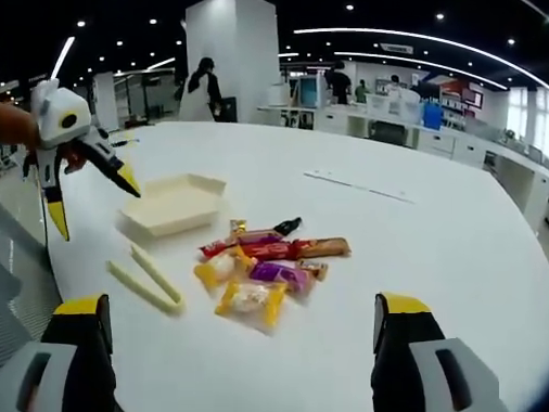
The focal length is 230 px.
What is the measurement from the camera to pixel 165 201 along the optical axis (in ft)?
1.443

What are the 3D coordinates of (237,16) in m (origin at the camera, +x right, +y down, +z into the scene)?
(-0.389, -2.466, 2.206)

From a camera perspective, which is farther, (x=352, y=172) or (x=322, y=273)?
(x=352, y=172)

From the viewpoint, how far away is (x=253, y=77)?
2.812m

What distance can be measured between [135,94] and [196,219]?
6408 mm

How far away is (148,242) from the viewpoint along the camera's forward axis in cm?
32.7

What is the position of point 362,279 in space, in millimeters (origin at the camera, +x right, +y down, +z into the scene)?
(117, 95, 273)

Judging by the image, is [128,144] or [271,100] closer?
[128,144]

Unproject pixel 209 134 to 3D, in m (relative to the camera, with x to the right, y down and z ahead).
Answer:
(-0.317, -0.356, 1.074)

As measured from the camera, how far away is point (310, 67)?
5277 mm

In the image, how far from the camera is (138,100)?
486.8cm

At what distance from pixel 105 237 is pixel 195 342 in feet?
0.884

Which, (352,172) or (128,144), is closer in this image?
(352,172)

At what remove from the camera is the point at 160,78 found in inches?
188.54

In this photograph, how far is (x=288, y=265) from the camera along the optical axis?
29.9cm

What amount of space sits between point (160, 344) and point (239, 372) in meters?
0.085

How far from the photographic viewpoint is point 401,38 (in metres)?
3.882

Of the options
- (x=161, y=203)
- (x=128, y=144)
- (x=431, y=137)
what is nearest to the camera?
(x=161, y=203)

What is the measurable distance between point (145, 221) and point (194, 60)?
3424 mm

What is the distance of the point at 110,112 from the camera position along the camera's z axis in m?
4.574

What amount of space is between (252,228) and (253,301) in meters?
0.167

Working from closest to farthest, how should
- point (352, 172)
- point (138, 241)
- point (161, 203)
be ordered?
point (138, 241) → point (161, 203) → point (352, 172)

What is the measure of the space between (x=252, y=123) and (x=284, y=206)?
9.379 feet
